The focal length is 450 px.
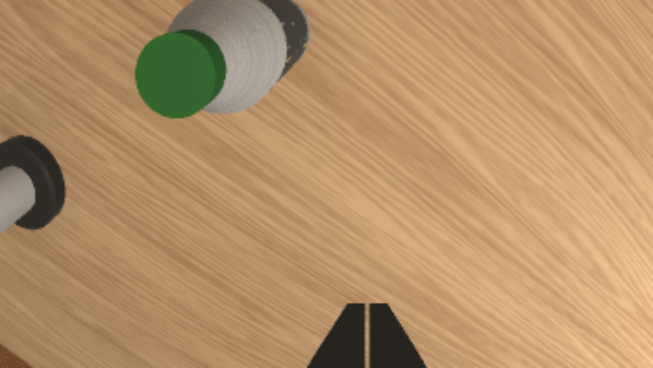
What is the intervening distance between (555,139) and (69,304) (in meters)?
0.50

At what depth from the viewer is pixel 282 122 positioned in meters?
0.33

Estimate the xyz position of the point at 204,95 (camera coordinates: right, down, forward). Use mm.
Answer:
(-41, -30, 145)

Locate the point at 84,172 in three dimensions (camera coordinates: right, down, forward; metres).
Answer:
(-0.215, -0.013, 0.359)

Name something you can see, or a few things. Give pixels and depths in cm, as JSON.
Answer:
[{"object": "bottle", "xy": [198, 63], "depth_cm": 14.1}]

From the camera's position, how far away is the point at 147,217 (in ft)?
1.22

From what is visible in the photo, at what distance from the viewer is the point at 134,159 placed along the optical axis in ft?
1.15

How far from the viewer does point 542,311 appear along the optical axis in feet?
1.26

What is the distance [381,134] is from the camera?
12.95 inches

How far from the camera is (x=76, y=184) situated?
364 millimetres

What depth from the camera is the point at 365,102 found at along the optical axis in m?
0.32

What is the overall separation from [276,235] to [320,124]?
10.3 centimetres

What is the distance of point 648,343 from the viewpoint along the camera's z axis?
39.8 centimetres
